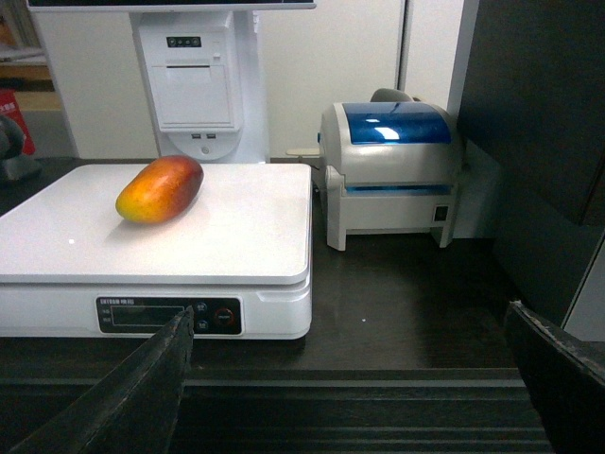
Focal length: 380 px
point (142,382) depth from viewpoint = 0.07 meters.
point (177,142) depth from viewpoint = 0.62 meters.
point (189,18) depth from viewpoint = 0.51 meters.
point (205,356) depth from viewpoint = 0.36 meters.
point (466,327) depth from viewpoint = 0.40 meters.
